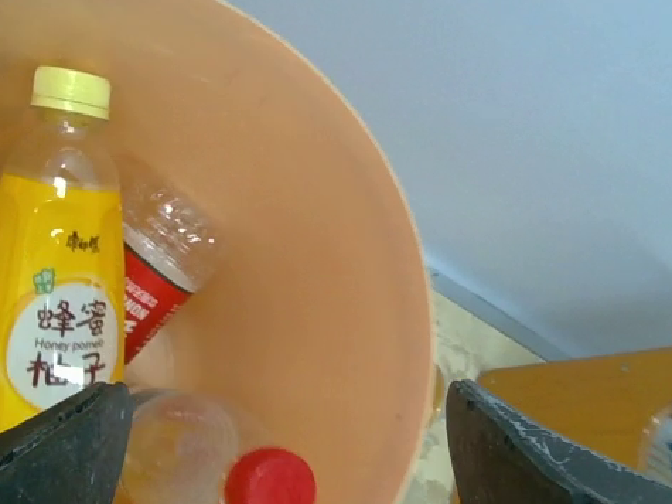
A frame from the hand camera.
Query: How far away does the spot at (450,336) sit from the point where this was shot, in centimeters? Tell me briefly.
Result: Maybe 60.0 cm.
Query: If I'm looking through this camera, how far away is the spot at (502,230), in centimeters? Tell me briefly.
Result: About 52.9 cm.
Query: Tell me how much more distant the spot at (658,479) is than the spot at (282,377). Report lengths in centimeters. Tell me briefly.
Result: Something like 17.3 cm.
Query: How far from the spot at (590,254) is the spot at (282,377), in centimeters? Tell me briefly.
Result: approx 32.9 cm
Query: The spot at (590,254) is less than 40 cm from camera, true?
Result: no
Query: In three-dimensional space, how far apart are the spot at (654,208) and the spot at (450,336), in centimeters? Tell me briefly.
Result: Approximately 22.3 cm.
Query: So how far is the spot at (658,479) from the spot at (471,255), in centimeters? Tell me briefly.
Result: About 24.2 cm, straight-line.
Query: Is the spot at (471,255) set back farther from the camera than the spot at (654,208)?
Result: yes
